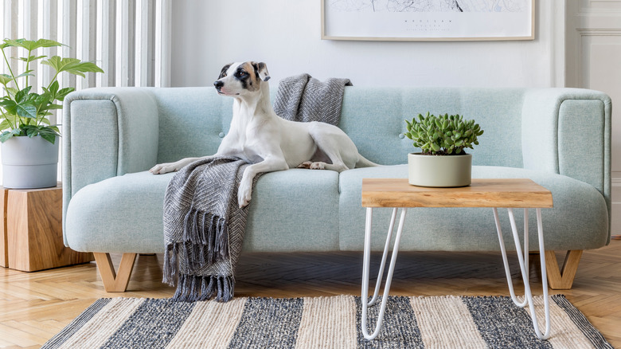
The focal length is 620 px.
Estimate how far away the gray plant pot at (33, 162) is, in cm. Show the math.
Opposite edges: (0, 161), (58, 161)
Physical span ≈ 25.4 cm
Span in the image = 58 − 0 = 58 px
Depth = focal length × physical span / span in the image = 620 × 25.4 / 58 = 271.5 cm
